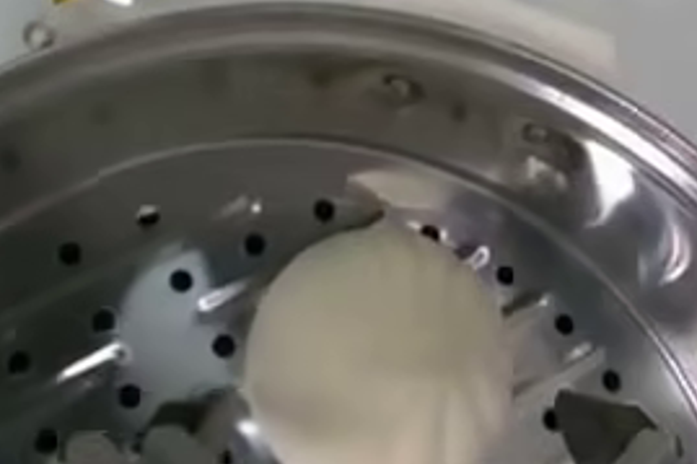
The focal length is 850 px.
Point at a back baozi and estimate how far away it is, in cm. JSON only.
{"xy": [374, 356], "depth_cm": 22.1}
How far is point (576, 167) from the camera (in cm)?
23.7
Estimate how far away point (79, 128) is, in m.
0.22
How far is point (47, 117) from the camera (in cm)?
19.4
